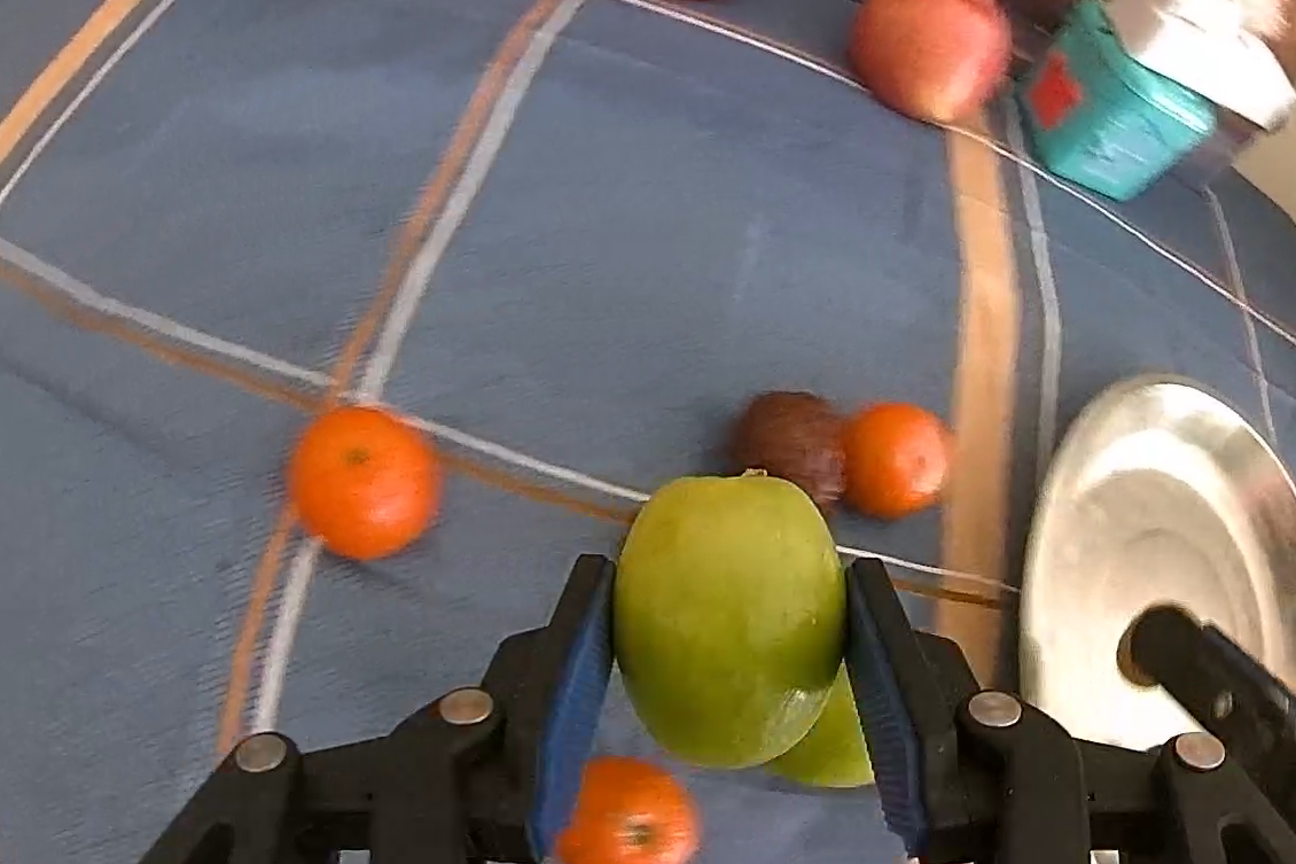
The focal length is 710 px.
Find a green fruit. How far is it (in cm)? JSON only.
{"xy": [731, 576], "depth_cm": 10.0}
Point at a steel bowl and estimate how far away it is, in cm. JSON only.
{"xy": [1164, 499], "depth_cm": 26.7}
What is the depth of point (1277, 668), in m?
0.25
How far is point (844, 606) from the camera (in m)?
0.11
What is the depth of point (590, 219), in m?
0.23
